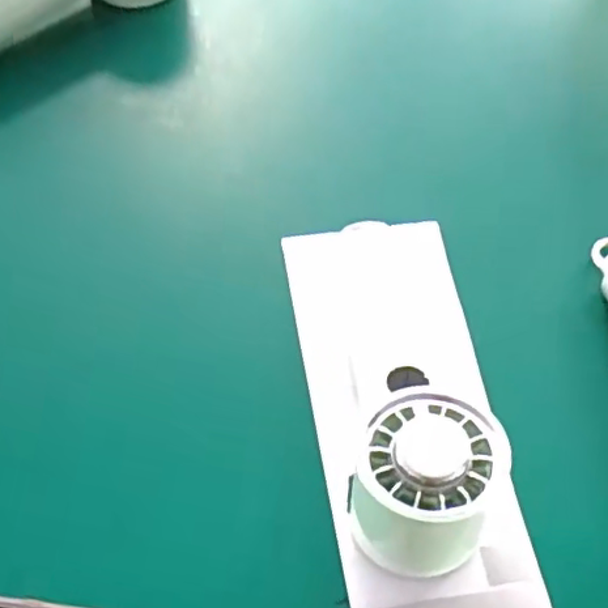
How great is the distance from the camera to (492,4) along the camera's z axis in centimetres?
59.3

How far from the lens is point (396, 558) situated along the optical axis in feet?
1.013

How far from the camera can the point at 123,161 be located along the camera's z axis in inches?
22.17

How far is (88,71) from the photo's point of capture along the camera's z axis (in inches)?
21.35

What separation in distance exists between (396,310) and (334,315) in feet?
0.115

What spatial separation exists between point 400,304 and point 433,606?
164mm

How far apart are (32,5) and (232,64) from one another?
13.3 cm

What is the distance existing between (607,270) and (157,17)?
13.69 inches

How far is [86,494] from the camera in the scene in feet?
2.250

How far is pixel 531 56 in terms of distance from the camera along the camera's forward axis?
22.87 inches

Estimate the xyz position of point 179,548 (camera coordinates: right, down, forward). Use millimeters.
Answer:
(-119, 235, 682)

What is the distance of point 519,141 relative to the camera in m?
0.570

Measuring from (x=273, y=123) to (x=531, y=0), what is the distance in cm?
20.8

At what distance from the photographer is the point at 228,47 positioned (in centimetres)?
56.9

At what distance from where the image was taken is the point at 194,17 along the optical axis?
1.842 feet

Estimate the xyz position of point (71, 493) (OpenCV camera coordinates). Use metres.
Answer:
(-0.217, 0.179, 0.679)

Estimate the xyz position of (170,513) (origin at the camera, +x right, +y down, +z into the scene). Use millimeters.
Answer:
(-123, 195, 664)
